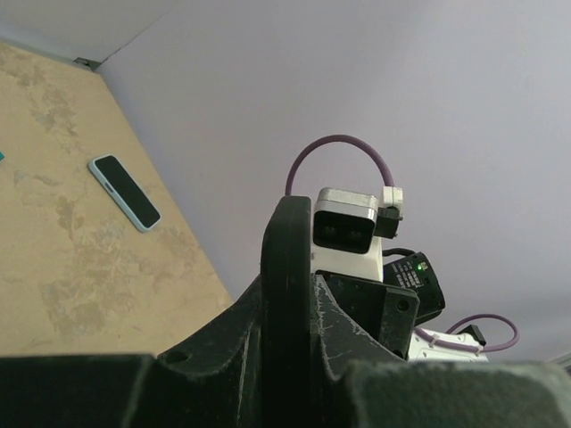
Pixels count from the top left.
the depth at the surface at column 115, row 349? I need it in centimetres. Roughly is fine.
Answer: 53 centimetres
Would you say the surface at column 347, row 86 is behind the surface at column 208, row 408, depth-wise, from the camera's view?
Answer: Yes
closest to cam between the surface at column 131, row 161 and the surface at column 48, row 367?
Answer: The surface at column 48, row 367
Looking at this photo, what's the depth of the surface at column 215, row 75? I need it in centimetres. Roughly is fine.
Answer: 84 centimetres
the depth at the surface at column 488, row 168? I need it in centimetres. Roughly is fine.
Answer: 72 centimetres
